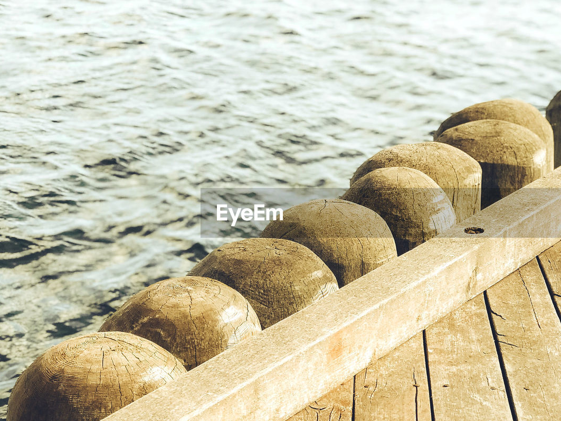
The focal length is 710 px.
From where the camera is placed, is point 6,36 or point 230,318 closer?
point 230,318

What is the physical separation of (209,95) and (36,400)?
355 inches

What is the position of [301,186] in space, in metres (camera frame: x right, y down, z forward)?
(0.24, -0.29, 8.43)

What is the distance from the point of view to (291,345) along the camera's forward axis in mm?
2317

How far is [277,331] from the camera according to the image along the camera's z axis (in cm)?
241

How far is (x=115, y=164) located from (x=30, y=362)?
390 centimetres

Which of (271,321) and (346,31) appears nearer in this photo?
(271,321)

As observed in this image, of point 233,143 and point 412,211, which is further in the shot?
point 233,143

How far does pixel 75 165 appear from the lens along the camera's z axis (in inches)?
341

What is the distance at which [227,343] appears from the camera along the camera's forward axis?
255 cm

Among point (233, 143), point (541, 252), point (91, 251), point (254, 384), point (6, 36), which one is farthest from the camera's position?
point (6, 36)

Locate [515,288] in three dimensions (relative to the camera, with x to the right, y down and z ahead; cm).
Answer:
(101, 33, 303)

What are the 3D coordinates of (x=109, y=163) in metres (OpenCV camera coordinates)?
(-2.09, -0.57, 8.78)

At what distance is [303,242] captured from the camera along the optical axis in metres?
3.22

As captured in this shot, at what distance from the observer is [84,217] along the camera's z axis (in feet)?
25.1

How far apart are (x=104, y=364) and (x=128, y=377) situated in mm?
84

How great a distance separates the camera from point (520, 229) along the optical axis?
10.2 ft

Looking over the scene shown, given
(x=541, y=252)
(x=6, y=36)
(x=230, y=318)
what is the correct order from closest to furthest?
(x=230, y=318), (x=541, y=252), (x=6, y=36)

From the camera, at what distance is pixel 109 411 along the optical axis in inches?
85.4

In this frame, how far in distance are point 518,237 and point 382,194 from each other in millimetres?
698

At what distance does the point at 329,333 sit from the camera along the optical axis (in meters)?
2.39

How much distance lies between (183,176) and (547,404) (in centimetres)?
663

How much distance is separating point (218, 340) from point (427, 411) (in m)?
0.77
